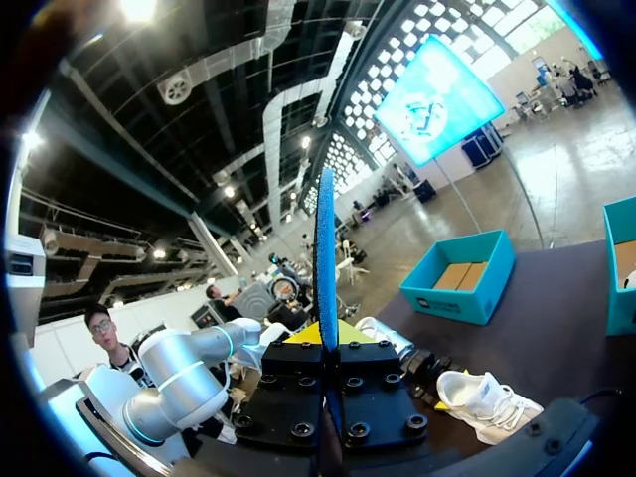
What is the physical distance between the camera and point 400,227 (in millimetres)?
5211

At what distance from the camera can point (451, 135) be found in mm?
1169

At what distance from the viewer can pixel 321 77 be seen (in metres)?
4.714

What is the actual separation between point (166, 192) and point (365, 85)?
275.15 inches

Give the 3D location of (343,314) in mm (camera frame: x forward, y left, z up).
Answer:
(3218, -181, -1119)

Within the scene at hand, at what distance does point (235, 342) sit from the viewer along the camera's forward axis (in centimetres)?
50.4

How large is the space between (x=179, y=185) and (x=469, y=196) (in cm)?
743.1

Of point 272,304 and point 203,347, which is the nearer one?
point 203,347

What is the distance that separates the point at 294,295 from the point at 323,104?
6.104 metres

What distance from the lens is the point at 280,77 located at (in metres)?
4.279

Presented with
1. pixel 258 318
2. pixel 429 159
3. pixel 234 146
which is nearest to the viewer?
pixel 429 159

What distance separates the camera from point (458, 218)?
3.141 m

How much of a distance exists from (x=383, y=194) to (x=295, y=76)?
5011mm

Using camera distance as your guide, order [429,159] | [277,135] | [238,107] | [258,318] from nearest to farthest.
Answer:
[429,159], [258,318], [238,107], [277,135]

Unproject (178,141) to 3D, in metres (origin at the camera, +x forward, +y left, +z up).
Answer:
(3.840, 3.973, 2.661)

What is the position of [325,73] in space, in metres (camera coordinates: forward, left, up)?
(4.664, 0.194, 5.073)

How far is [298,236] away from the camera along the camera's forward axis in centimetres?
686.7

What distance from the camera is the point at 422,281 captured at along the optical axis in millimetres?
827

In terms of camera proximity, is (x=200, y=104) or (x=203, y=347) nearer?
(x=203, y=347)

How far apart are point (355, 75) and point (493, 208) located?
5.811 meters

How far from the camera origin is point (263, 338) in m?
1.965

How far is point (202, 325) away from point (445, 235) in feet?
17.884

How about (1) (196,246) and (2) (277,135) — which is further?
(1) (196,246)
